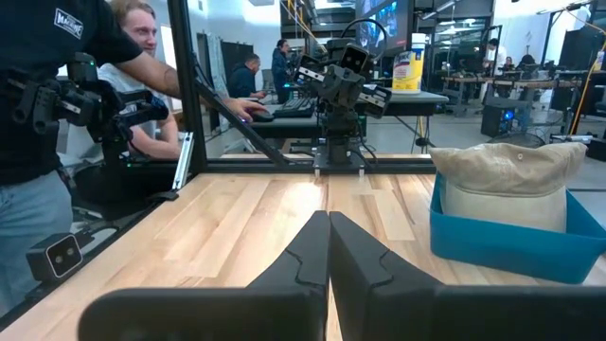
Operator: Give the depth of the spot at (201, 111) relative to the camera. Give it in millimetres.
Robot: 761 mm
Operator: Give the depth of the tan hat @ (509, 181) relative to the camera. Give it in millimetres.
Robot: 420 mm
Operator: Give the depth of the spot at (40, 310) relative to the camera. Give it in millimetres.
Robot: 347 mm
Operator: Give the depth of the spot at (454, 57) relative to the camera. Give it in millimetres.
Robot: 4971 mm
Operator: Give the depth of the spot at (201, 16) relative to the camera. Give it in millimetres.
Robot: 4955 mm
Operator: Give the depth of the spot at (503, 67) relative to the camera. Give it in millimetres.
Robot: 4666 mm
